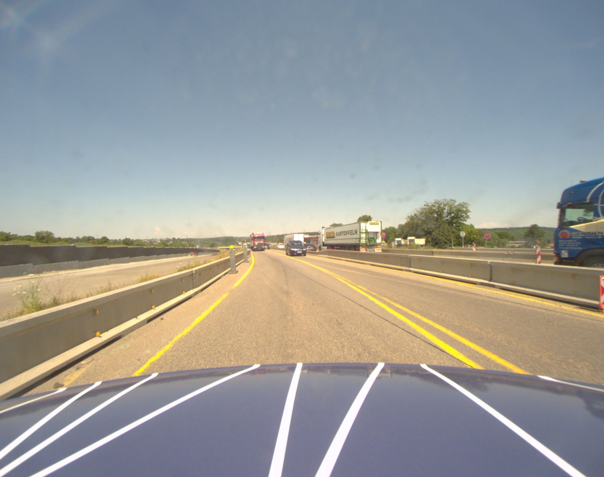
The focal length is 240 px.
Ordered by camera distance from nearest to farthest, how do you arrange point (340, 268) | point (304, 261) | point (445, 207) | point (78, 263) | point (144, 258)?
point (340, 268), point (304, 261), point (78, 263), point (445, 207), point (144, 258)

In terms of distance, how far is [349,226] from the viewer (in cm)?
2708

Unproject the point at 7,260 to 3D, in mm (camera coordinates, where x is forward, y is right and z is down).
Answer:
(33102, -40944, 3060)

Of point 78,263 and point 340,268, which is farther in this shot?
point 78,263

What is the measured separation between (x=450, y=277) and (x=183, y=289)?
8935 millimetres

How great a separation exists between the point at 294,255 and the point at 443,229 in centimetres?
5475

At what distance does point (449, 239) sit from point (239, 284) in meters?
76.1

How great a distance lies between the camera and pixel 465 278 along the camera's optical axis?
808 cm

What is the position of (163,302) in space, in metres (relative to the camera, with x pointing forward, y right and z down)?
(5.77, -3.35, 1.55)

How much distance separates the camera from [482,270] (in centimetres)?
740

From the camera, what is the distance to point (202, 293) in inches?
325

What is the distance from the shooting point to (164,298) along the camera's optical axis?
18.8ft

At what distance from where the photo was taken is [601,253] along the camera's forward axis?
8021 mm

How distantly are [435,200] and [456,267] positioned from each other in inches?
2921

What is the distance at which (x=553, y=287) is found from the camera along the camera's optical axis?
5.52 metres

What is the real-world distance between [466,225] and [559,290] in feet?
250

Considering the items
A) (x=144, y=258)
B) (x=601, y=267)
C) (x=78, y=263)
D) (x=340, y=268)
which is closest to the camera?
(x=601, y=267)

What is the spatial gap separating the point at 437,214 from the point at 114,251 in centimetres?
8656

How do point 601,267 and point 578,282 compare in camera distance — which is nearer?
point 578,282

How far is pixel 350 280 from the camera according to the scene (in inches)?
381

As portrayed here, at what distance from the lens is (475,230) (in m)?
68.3

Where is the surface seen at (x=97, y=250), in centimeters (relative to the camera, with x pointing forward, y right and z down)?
(5256, -4506, 264)

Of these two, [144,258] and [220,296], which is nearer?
[220,296]
